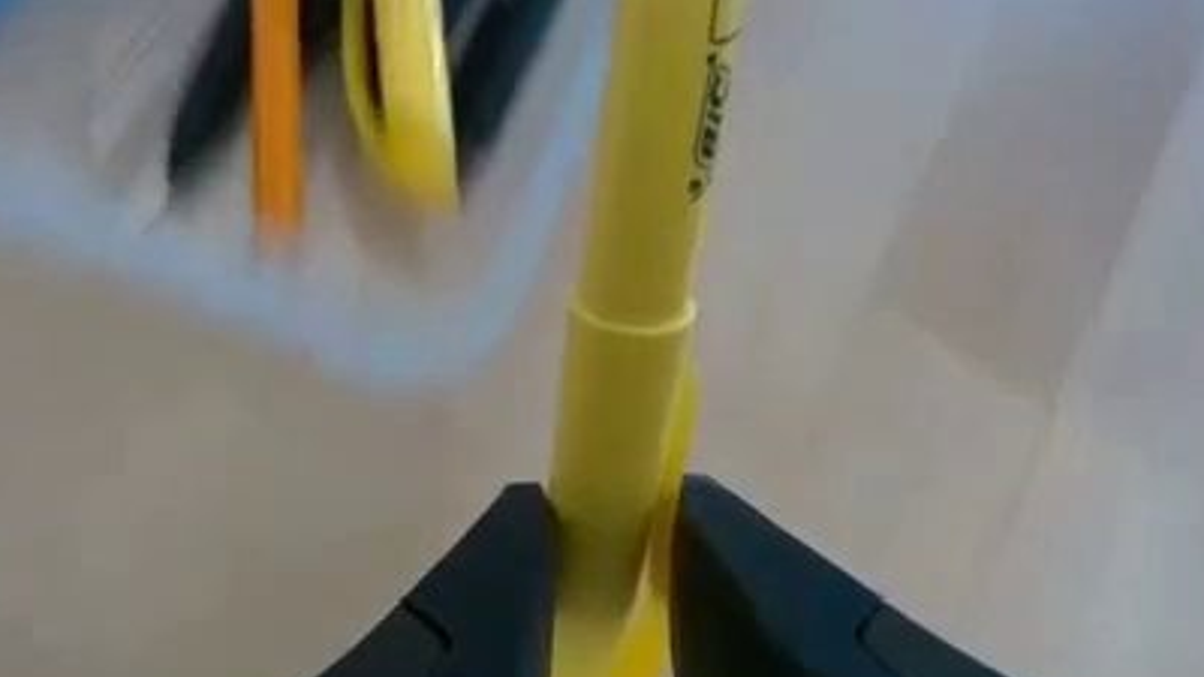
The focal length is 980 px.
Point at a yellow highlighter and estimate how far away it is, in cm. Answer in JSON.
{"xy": [401, 127], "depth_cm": 16.0}
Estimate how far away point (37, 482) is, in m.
0.147
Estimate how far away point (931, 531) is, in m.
0.176
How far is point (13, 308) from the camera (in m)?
0.153
